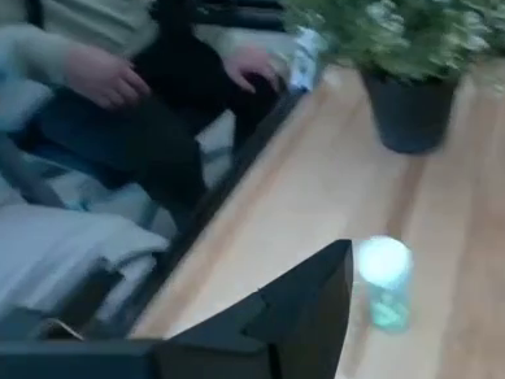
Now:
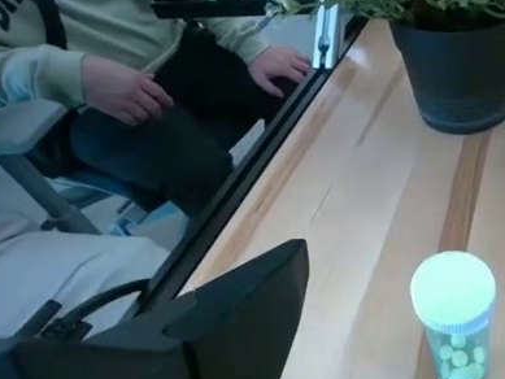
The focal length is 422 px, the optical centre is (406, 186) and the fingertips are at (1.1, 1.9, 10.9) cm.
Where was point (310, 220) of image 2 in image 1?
[290, 210]
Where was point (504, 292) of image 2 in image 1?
[421, 271]
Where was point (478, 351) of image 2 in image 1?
[399, 306]
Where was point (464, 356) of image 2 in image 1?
[390, 310]
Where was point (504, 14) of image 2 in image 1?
[443, 76]
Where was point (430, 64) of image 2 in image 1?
[387, 105]
